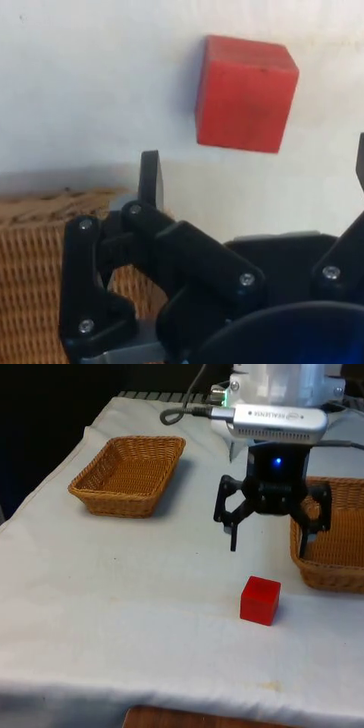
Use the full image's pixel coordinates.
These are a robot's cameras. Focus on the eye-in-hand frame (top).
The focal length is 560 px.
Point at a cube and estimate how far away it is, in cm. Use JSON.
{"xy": [246, 92], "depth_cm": 30.7}
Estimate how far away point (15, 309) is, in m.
0.443
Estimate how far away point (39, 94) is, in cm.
35.5
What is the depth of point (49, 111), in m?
0.361
